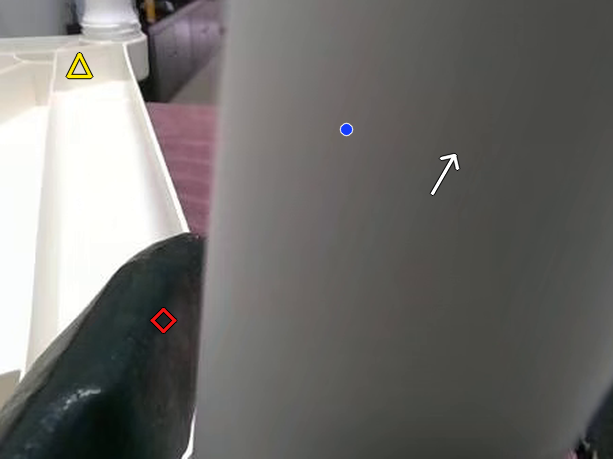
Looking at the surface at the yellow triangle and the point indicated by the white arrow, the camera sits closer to the point indicated by the white arrow.
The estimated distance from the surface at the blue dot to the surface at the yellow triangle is 41.9 centimeters.
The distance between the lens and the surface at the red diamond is 6.7 centimeters.
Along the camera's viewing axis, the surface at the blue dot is 4.9 centimeters out.
